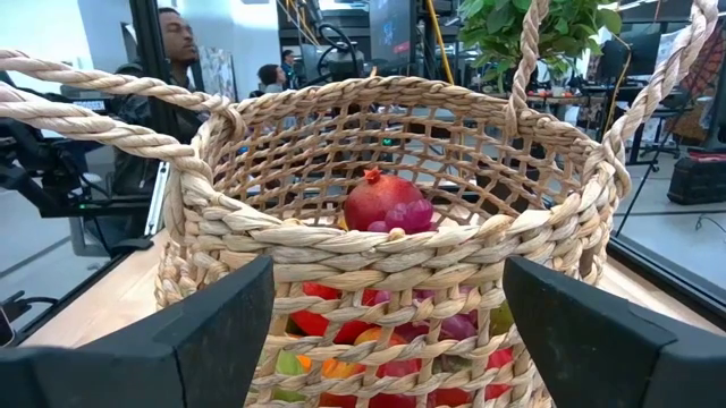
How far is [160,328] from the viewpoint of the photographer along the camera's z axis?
62mm

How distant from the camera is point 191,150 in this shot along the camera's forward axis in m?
0.161

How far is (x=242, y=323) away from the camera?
79 millimetres

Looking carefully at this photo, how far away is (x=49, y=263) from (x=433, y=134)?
2.863 m

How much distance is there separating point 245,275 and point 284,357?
0.085 metres

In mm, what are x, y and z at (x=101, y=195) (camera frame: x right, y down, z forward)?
(-576, -25, 813)

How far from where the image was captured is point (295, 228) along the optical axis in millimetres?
136

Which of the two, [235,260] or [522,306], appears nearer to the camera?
[522,306]

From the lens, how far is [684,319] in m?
0.397

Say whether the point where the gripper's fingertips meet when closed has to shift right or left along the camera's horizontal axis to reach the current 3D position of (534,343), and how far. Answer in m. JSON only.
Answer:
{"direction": "right", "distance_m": 0.034}

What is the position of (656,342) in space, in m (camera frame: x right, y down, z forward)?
(0.049, 0.023, 0.060)

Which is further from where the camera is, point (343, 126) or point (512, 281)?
point (343, 126)

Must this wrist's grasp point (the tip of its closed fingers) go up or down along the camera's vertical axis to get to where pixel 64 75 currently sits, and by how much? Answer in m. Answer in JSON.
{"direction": "up", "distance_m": 0.082}

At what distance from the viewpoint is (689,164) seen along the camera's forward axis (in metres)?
3.280

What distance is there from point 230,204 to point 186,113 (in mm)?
633

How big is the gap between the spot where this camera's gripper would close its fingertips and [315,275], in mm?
39

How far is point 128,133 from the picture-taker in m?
0.140

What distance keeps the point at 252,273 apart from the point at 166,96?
6.96 inches

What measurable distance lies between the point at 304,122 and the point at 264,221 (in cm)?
21.8

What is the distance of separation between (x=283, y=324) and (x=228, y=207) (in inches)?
2.05

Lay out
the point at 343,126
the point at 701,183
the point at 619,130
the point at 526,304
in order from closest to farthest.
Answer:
1. the point at 526,304
2. the point at 619,130
3. the point at 343,126
4. the point at 701,183

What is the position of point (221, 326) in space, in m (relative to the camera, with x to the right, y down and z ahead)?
(-0.027, 0.023, 0.070)

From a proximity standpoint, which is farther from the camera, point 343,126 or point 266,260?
point 343,126

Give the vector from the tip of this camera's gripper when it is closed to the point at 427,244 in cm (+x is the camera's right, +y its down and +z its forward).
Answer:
(1.4, -0.5, 2.5)

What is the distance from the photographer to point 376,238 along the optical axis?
13.3cm

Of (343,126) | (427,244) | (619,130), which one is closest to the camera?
(427,244)

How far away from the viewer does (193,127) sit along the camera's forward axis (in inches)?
27.82
